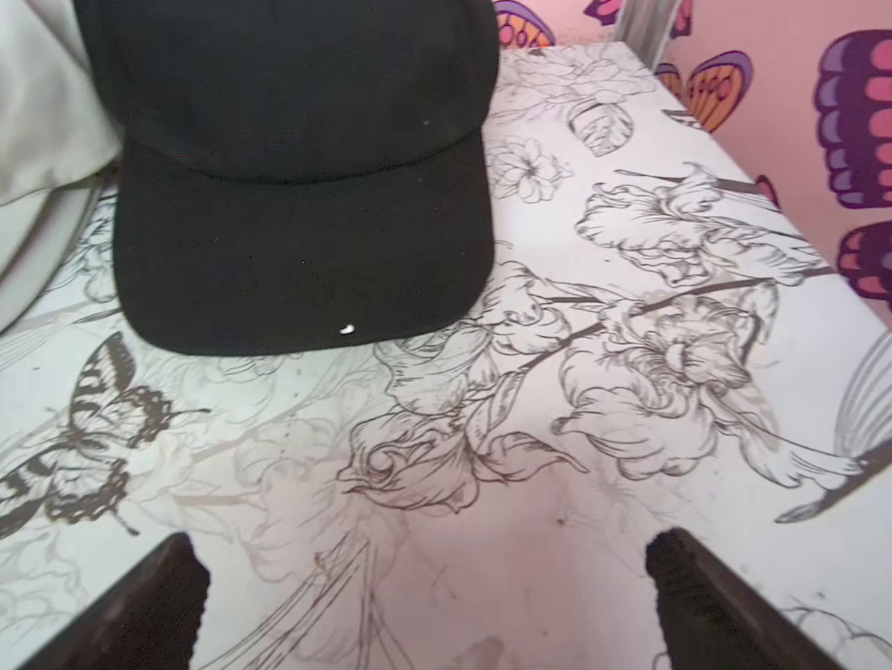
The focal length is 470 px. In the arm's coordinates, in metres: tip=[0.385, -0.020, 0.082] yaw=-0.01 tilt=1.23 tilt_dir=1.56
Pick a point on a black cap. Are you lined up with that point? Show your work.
Black cap: at (290, 24)
Spot straight below the gripper: (426, 636)
Offset right in the image ≈ -0.052 m
Offset up in the image ≈ 0.158 m
Image right, in the arm's axes = (cos(yaw), sin(yaw)) = (cos(-0.01), sin(-0.01)) = (1.000, -0.010)
Image up, in the arm's axes = (-sin(yaw), cos(yaw)) = (0.010, 1.000)
Move = offset right · image right + offset up · image up = -0.052 · (1.000, -0.010) + 0.158 · (0.010, 1.000) = (-0.050, 0.159) m
Goal = tip + move = (0.385, -0.020) + (-0.050, 0.159) = (0.335, 0.139) m
Distance to move = √((-0.050)² + 0.159²) = 0.167 m
Lined up (within 0.02 m)? 0.167 ≥ 0.02, so no
